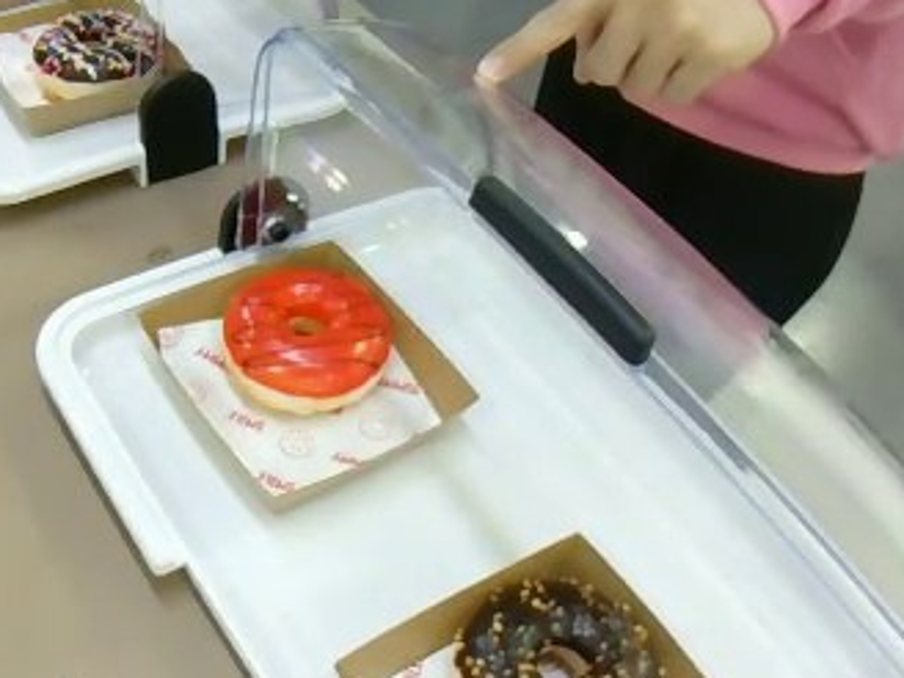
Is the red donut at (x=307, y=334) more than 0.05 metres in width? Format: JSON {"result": true}
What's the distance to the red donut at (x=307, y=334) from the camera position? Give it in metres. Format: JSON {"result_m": 0.524}
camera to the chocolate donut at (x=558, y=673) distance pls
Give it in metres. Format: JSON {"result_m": 0.428}
